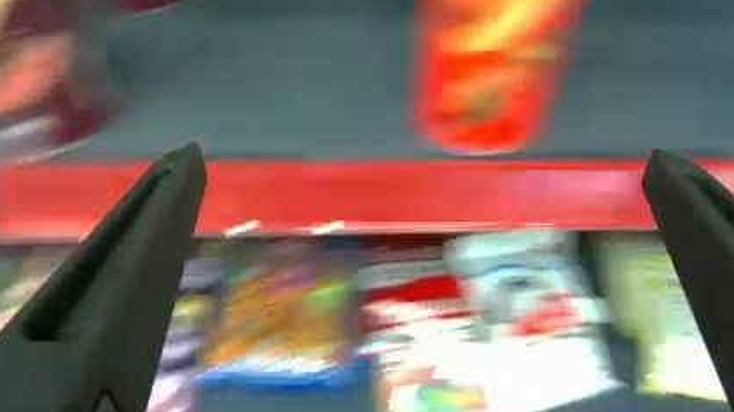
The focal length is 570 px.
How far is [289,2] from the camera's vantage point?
411mm

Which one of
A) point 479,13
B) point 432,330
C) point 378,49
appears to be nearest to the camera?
point 479,13

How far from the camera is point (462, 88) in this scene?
0.277 m

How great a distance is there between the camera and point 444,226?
0.308m

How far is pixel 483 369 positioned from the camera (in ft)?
2.068

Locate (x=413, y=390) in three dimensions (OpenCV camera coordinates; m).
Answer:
(0.050, 0.198, 0.618)

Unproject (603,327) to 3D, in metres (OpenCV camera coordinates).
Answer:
(0.286, 0.146, 0.683)

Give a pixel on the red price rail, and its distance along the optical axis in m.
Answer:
(404, 201), 0.302 m

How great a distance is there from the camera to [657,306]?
671 millimetres

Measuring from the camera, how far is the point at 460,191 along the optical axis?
30.0 cm

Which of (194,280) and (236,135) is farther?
(194,280)

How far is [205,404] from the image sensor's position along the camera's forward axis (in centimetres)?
61.8

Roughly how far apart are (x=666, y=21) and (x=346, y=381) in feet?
1.489

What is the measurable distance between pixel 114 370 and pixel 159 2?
0.371 m

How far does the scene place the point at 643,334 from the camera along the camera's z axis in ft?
2.195

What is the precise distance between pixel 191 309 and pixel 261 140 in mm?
429

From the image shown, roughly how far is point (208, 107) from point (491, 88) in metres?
0.160

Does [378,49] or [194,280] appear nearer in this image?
[378,49]
